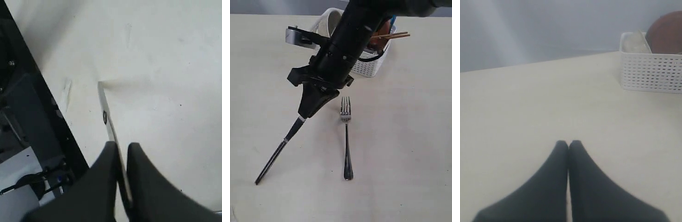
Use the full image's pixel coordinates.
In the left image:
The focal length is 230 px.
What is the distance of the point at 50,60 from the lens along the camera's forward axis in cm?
31.8

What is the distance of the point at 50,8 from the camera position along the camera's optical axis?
295 mm

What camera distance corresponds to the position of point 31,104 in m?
0.41

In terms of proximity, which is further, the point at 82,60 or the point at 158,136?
the point at 82,60

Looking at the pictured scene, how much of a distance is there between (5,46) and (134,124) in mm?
249

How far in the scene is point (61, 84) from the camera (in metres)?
0.31

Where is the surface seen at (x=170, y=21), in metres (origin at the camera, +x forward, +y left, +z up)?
(0.196, -0.052, 0.078)

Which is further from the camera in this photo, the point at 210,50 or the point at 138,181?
the point at 210,50

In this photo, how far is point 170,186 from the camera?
77mm

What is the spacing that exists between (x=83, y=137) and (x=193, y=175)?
149 millimetres

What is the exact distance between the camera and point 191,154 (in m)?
0.21

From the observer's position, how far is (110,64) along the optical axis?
9.82 inches

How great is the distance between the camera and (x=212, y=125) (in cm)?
19.1

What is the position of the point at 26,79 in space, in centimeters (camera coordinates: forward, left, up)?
(37.0, 13.5, 5.1)

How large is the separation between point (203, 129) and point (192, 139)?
14 millimetres

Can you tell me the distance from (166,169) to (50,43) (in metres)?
0.22

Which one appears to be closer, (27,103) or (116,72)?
(116,72)

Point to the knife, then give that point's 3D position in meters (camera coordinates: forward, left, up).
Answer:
(107,115), at (0.269, 0.004, -0.006)
